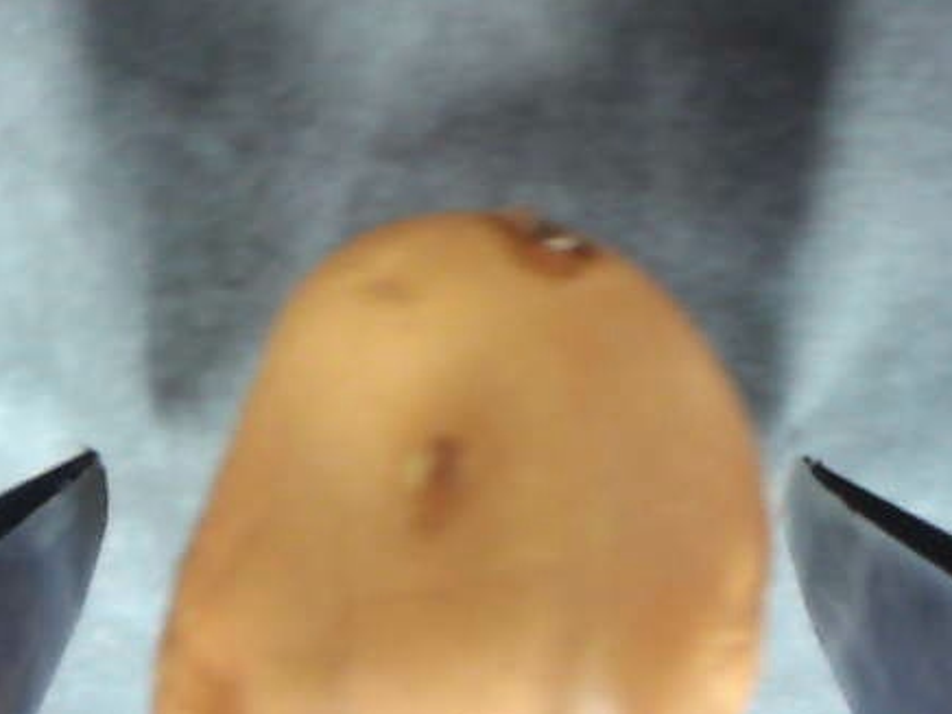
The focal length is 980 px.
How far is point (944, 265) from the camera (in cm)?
13.0
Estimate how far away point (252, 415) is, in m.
0.12
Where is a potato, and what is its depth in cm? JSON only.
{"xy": [485, 514], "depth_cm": 9.8}
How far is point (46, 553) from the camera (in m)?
0.11
